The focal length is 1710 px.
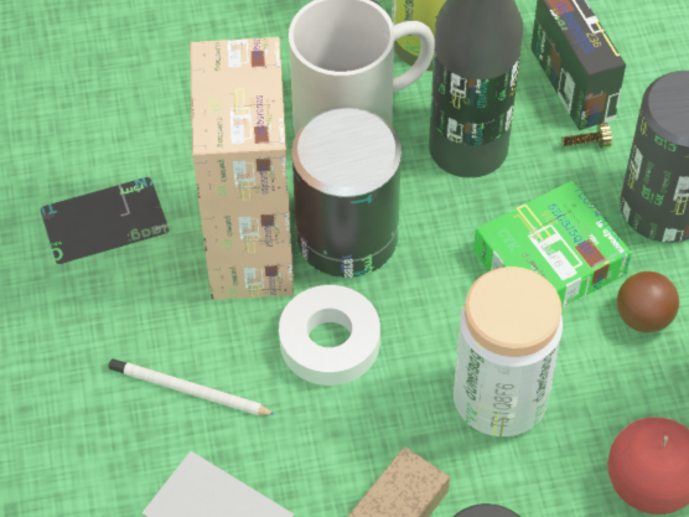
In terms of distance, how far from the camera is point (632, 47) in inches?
52.86

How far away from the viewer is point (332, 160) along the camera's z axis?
114.8 centimetres

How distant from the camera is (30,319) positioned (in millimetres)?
1210

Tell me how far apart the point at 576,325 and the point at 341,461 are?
0.196 m

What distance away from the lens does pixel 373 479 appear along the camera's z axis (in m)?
1.141

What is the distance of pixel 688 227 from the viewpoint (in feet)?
4.015

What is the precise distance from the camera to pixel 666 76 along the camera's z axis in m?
1.170

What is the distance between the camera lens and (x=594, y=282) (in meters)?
1.207

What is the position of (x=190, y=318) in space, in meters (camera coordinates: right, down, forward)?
(-0.109, 0.042, 1.210)

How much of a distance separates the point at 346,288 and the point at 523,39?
0.920 ft

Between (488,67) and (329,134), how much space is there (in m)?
0.118

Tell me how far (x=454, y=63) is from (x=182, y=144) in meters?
0.236

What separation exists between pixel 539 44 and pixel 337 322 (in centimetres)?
28.4

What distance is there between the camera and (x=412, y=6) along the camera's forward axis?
1.278 m

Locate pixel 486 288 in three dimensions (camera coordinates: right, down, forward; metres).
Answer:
(0.089, 0.019, 1.079)

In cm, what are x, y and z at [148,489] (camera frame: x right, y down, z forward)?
(-13.1, 15.4, 113.7)

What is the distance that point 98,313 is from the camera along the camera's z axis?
121.3cm
